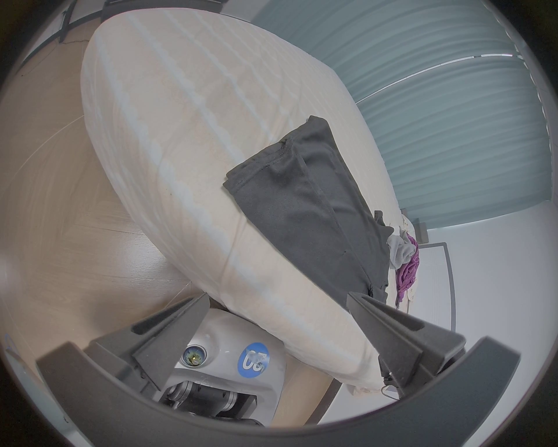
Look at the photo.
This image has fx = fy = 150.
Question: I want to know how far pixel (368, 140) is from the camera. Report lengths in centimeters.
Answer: 78.3

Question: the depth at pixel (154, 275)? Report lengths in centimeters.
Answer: 38.9

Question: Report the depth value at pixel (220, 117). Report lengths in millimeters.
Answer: 155

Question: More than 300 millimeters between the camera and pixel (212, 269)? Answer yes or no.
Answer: no

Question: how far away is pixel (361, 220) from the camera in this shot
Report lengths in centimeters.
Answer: 37.6

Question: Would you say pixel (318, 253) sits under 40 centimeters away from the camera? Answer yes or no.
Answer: yes

